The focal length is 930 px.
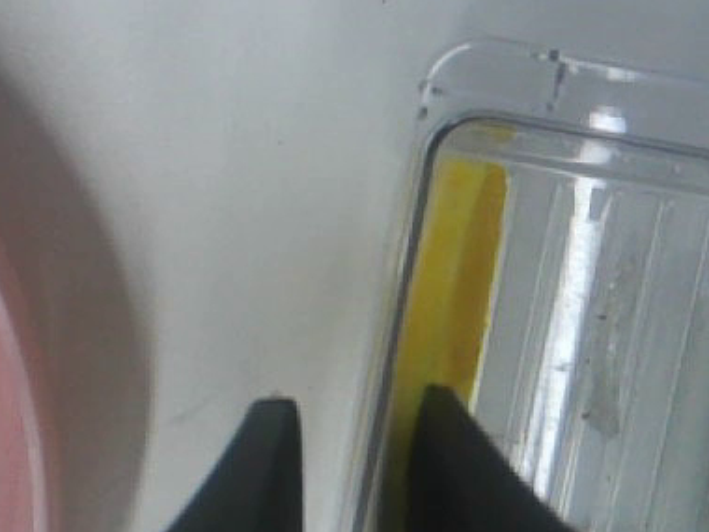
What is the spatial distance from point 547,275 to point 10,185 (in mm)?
110

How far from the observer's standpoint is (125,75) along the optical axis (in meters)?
0.18

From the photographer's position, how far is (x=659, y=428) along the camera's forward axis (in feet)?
0.66

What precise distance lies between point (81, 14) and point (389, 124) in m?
0.06

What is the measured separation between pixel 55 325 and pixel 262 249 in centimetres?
4.4

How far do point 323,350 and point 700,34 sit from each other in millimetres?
99

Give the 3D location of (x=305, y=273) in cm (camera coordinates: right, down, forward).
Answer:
(-1.0, 0.1, 19.0)

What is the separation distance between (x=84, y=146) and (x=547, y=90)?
0.09 m

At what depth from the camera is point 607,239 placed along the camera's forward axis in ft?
0.63

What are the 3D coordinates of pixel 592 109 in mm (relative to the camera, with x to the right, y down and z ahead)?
(37, -24, 145)

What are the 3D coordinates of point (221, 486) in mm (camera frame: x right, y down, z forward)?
(-13, 22, 94)

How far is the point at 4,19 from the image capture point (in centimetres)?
17.8

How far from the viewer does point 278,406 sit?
115 mm

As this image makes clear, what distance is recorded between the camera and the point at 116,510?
7.70 inches

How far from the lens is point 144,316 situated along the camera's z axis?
0.622 ft

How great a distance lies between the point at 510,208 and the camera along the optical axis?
0.19 meters

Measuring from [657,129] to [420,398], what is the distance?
0.200ft

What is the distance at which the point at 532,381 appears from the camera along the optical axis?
19.7 cm
